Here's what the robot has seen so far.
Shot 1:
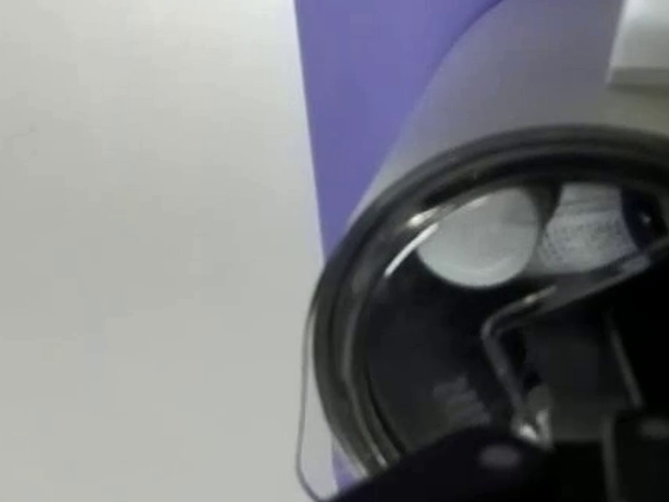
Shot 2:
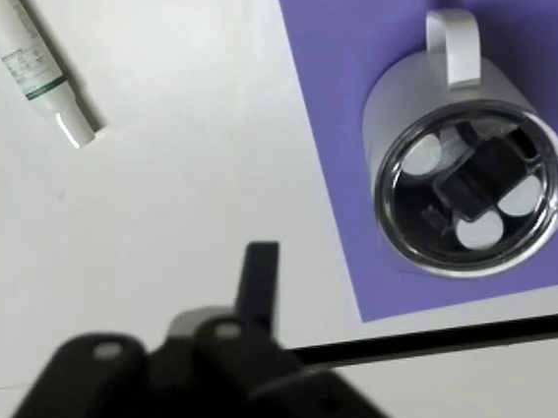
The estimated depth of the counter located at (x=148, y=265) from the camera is 45 cm.
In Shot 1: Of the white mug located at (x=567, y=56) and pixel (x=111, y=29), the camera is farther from pixel (x=111, y=29).
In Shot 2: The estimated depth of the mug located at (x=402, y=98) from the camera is 33 cm.
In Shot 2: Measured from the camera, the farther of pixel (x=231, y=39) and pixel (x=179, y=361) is pixel (x=231, y=39).
